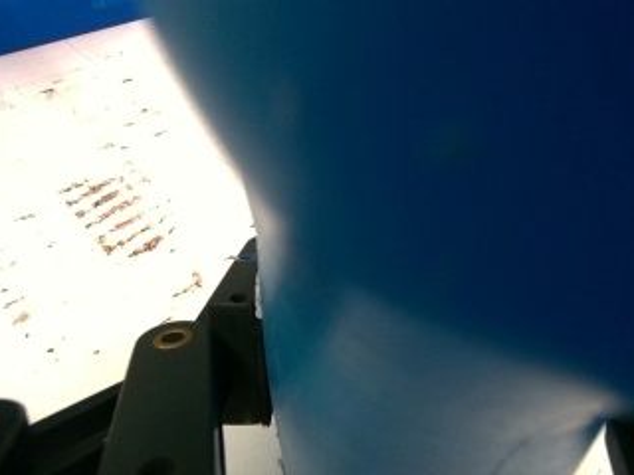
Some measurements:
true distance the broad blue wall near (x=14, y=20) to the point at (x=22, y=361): 0.30 m.
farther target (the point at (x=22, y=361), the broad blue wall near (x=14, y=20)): The broad blue wall near (x=14, y=20).
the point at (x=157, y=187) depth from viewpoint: 0.24 m.
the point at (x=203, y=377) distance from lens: 0.07 m.
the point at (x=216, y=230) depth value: 0.21 m.
